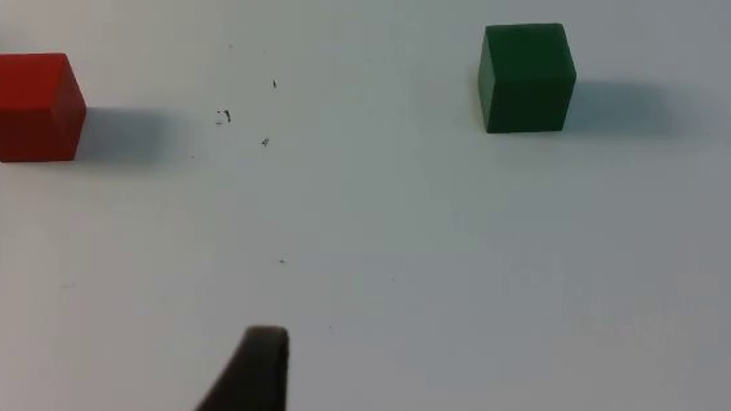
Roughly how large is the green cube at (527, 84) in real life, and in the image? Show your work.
Real size ≈ 6.7 cm
Endpoints: (525, 25), (529, 131)
Apparent size = √((529 − 525)² + (131 − 25)²) = 106 px
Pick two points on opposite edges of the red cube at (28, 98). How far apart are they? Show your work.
Real size ≈ 6.9 cm
Endpoints: (28, 54), (28, 161)
Apparent size = 161 − 54 = 107 px
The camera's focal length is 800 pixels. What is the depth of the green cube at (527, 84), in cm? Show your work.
Depth = focal length × real size / apparent size = 800 × 6.7 / 106 = 50.6 cm
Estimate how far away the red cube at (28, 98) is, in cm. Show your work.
Depth = focal length × real size / apparent size = 800 × 6.9 / 107 = 51.6 cm
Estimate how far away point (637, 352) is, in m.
0.415
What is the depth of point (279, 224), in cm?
47.9
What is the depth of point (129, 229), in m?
0.483
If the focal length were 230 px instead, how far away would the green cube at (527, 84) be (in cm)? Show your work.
Depth = focal length × real size / apparent size = 230 × 6.7 / 106 = 14.5 cm
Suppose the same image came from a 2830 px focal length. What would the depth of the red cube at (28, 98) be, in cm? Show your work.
Depth = focal length × real size / apparent size = 2830 × 6.9 / 107 = 182.5 cm
